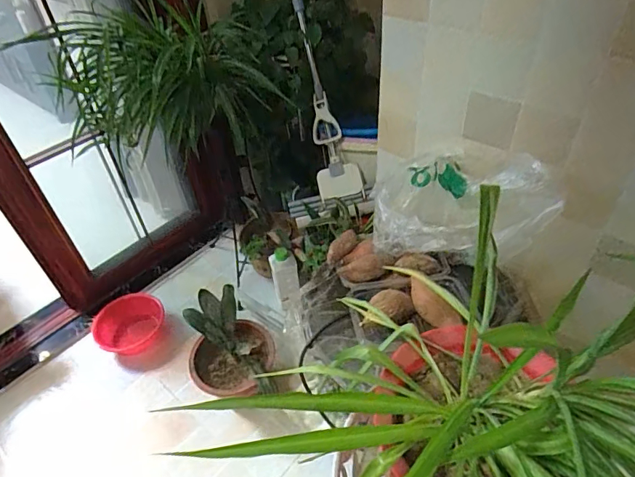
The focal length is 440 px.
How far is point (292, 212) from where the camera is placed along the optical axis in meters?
1.544

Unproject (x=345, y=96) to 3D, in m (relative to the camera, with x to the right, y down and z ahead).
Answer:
(0.116, -0.591, 1.844)

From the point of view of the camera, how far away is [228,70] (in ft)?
3.892

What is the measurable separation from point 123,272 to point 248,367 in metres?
0.804

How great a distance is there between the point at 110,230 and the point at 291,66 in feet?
2.992

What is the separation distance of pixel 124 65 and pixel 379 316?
0.927 m

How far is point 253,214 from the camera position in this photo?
1.671 m

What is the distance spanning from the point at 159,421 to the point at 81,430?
271 millimetres

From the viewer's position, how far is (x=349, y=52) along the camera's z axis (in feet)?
5.274

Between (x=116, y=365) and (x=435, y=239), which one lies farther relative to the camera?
(x=116, y=365)

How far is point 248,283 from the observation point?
5.497 ft

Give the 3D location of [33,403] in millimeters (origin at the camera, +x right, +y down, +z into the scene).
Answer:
(-966, 560, 1509)

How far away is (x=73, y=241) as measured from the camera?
164.5 centimetres

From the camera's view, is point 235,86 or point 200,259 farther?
point 200,259

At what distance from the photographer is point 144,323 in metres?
1.694

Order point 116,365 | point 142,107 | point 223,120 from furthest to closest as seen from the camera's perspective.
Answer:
point 116,365 > point 223,120 > point 142,107

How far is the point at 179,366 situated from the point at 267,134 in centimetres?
94.9

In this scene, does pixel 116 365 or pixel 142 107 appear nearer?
pixel 142 107

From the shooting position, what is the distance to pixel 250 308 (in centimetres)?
166.9

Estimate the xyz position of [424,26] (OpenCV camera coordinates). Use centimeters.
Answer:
(22.1, -43.6, 91.3)

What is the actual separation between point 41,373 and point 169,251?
64.5 centimetres

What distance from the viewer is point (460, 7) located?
2.761ft

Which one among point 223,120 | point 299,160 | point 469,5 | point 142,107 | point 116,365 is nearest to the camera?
point 469,5
